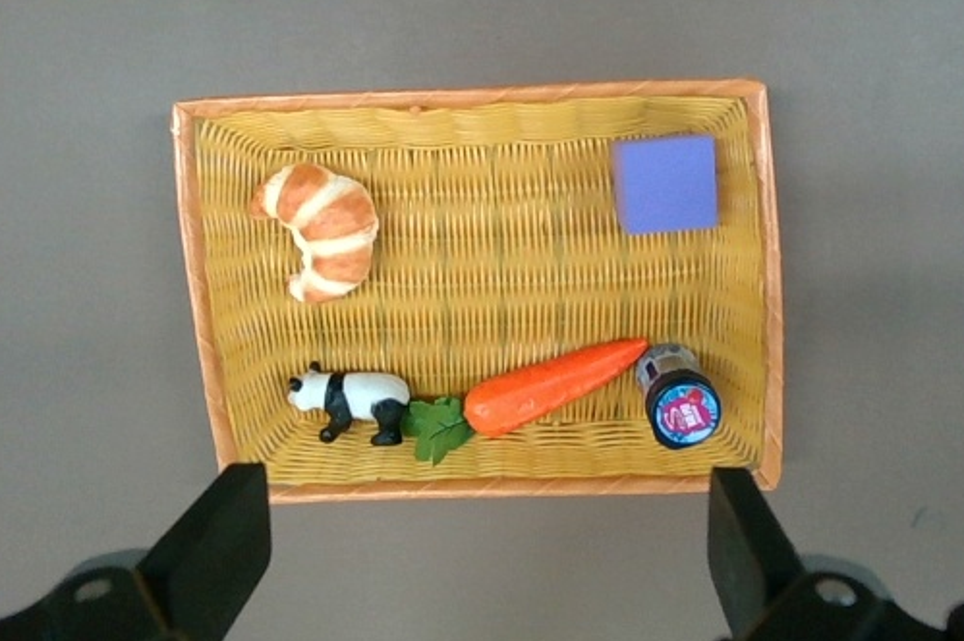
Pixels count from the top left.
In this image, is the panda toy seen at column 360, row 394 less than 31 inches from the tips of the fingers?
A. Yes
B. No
A

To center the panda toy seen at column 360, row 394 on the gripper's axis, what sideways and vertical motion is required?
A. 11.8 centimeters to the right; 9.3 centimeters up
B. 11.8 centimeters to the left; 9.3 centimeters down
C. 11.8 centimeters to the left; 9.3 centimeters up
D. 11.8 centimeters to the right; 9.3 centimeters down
B

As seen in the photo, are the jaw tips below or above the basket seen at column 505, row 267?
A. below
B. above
A

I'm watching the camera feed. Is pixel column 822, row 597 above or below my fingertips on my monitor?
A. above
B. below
B

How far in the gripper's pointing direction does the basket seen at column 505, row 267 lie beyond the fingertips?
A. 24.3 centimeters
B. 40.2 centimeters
B

